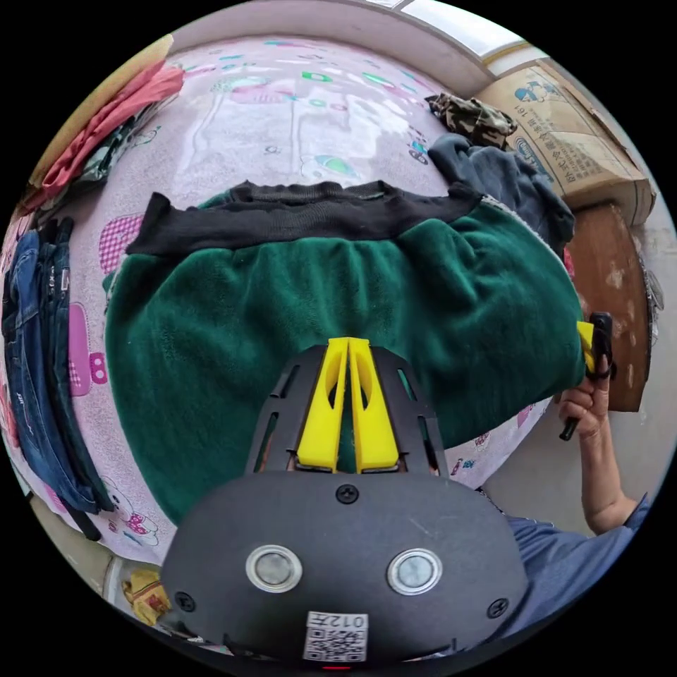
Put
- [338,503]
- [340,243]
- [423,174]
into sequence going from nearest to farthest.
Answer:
1. [338,503]
2. [340,243]
3. [423,174]

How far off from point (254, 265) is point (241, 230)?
0.040 metres

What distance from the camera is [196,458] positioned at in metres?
0.128

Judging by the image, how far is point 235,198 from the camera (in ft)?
0.528

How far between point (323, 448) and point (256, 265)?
0.515 feet

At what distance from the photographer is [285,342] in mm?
158

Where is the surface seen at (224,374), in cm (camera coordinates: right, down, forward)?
(-9.4, 2.4, 14.2)

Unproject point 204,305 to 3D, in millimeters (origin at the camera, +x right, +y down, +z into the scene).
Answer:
(-113, -32, 139)

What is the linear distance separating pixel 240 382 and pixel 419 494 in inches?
5.74

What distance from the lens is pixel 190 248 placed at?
0.433ft

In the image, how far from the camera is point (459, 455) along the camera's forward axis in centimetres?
33.1

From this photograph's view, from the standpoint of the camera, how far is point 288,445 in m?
0.065

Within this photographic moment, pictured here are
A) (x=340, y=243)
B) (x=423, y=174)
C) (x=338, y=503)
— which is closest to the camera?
(x=338, y=503)

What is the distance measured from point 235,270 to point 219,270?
14 mm

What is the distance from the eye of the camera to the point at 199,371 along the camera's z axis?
0.134m

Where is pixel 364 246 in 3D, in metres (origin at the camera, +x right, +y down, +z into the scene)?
(0.024, -0.102, 0.191)

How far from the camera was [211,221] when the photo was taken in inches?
5.60

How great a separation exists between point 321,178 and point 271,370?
0.867ft

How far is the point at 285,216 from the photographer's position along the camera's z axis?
17.6cm

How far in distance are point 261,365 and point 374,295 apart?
121 mm

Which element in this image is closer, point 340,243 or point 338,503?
point 338,503

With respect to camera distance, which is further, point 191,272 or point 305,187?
point 305,187
